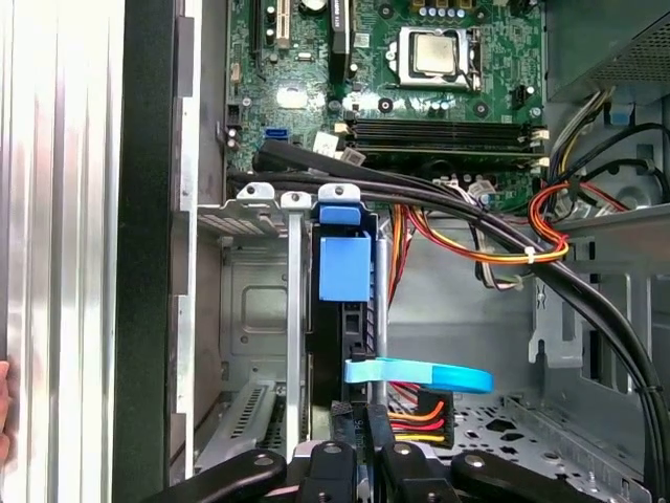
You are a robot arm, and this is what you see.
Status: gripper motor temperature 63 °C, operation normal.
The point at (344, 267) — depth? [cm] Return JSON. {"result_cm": 16.9}
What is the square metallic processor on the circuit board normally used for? It is normally used to execute the computer's program instructions.
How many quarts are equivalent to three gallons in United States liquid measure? Twelve quarts.
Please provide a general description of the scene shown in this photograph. The photograph shows the interior of an opened desktop computer case, with a green circuit board at the top and metal framework below it. Black cables and coloured wires run across the interior, and blue plastic parts are visible near the centre. Black gripper jaws extend into view from the bottom edge.
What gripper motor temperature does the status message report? The reported gripper motor temperature is 63 °C.
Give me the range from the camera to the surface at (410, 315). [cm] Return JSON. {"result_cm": 32.7}
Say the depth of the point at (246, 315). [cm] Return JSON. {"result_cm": 31.8}
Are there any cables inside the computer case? Yes, there are.
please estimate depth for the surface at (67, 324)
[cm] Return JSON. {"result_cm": 31.3}
